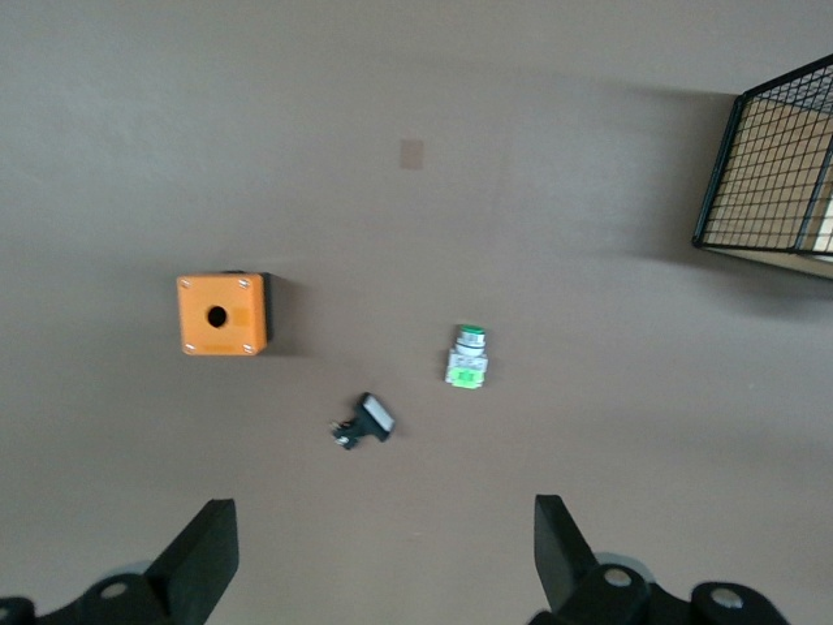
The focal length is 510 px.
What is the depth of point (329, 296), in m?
0.546
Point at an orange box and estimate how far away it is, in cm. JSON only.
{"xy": [225, 315], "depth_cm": 49.8}
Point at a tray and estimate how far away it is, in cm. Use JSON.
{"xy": [767, 176], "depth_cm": 45.2}
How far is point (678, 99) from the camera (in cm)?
50.6
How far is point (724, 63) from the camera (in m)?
0.499
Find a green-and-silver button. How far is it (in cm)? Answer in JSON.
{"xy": [466, 358], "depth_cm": 53.6}
